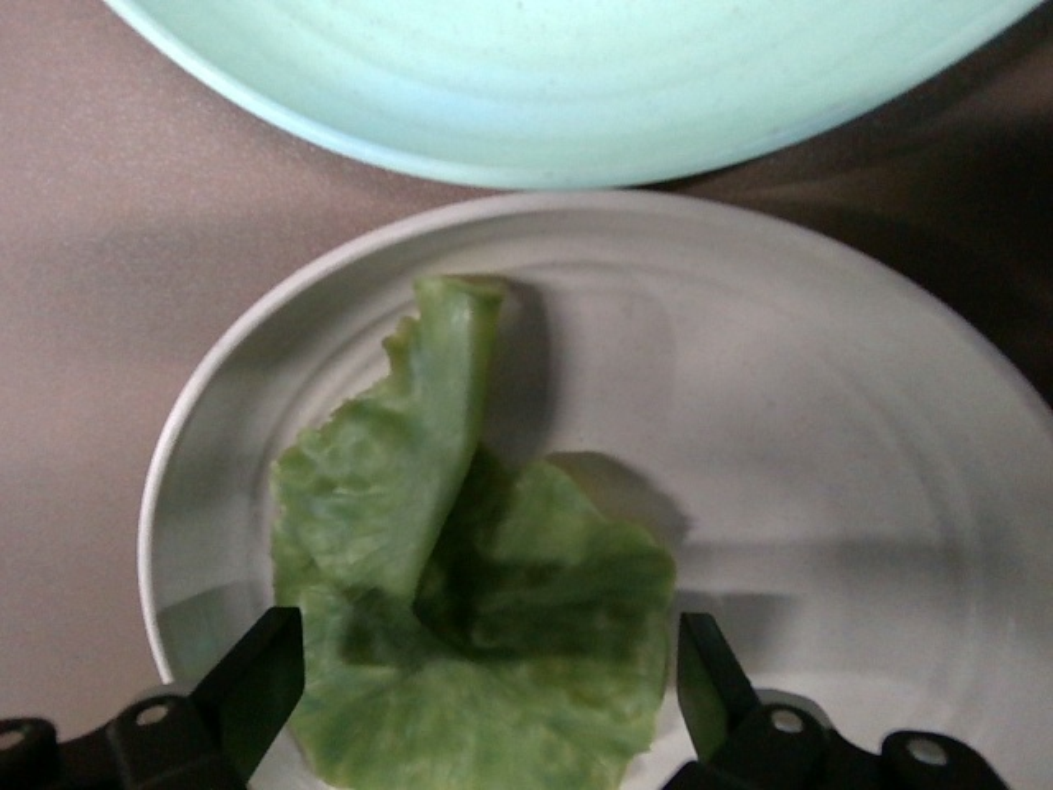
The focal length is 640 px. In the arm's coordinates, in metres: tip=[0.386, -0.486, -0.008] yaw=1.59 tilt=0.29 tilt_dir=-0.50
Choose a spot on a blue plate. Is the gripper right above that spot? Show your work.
Blue plate: at (520, 94)
Going straight down, the gripper lands at: (491, 643)
Error right in the picture ~ 0.013 m
Error up in the picture ~ 0.127 m
Picture right, in the arm's axes = (cos(yaw), sin(yaw)) = (cos(1.59), sin(1.59)) = (-0.019, 1.000)
Picture up, in the arm's axes = (-sin(yaw), cos(yaw)) = (-1.000, -0.019)
Move = error right * picture right + error up * picture up = 0.013 * (-0.019, 1.000) + 0.127 * (-1.000, -0.019) = (-0.127, 0.011) m
Target = tip + move = (0.386, -0.486) + (-0.127, 0.011) = (0.259, -0.475) m
Length of the move = sqrt((-0.127)**2 + 0.011**2) = 0.127 m
Lined up (within 0.02 m)? 0.127 >= 0.02, so no
